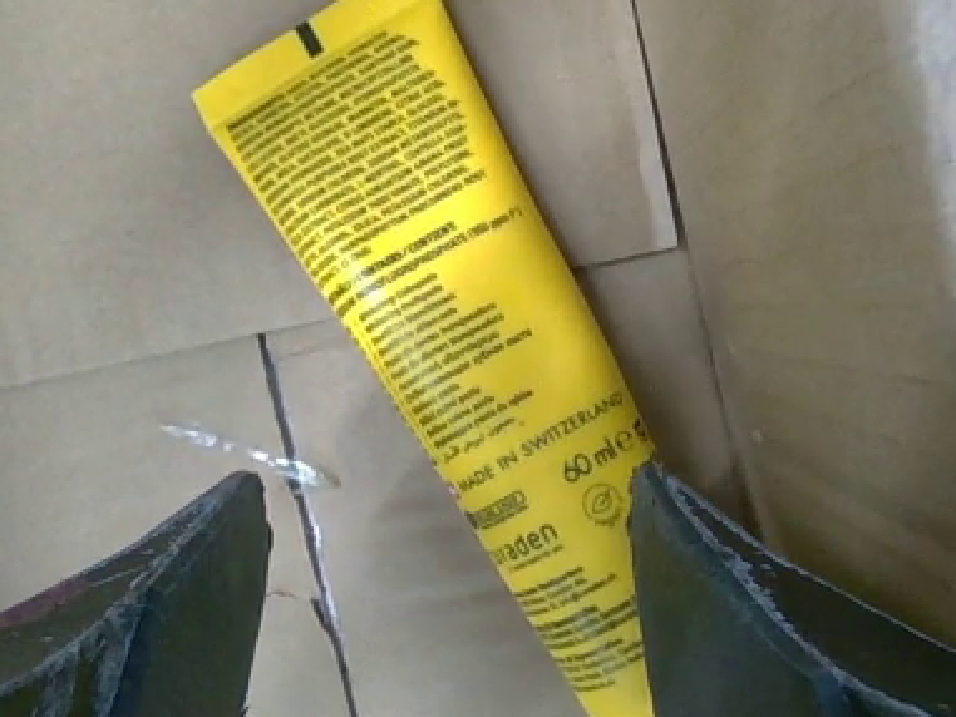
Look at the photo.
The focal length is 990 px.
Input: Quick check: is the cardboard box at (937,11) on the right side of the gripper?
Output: Yep.
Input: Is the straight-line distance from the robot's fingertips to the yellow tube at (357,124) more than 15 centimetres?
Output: Nope.
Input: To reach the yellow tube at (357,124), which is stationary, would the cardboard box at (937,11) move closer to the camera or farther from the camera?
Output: Farther.
